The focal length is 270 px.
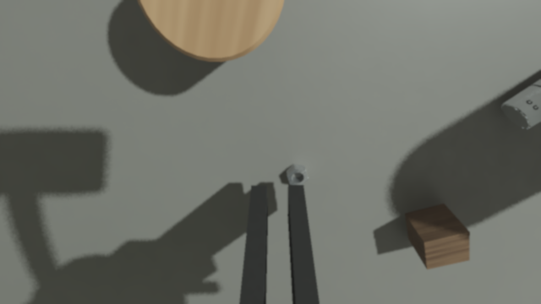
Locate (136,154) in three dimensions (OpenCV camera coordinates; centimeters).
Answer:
(-6.7, 0.1, 13.2)

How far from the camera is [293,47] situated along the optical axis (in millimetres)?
109

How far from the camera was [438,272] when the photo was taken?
0.176 meters

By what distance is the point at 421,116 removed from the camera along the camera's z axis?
4.88 inches

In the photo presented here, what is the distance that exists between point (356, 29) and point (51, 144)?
0.150 meters

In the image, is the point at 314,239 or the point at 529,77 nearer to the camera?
the point at 529,77

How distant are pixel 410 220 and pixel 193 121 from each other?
0.127m

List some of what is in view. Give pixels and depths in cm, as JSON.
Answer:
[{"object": "nut", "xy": [297, 179], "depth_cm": 13.8}, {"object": "cube", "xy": [438, 236], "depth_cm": 13.3}]

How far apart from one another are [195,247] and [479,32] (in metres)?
0.177

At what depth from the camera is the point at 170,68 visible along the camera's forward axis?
0.370ft

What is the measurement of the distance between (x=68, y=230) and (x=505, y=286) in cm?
28.6

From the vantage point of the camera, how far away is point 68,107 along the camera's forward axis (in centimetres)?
12.0

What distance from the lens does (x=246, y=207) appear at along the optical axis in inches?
5.86

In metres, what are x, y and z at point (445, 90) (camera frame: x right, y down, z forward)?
(0.078, -0.027, 0.118)

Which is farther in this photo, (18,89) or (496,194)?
(496,194)

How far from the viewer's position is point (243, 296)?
81mm

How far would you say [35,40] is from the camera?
0.107 m

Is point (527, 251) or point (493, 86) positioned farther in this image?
point (527, 251)
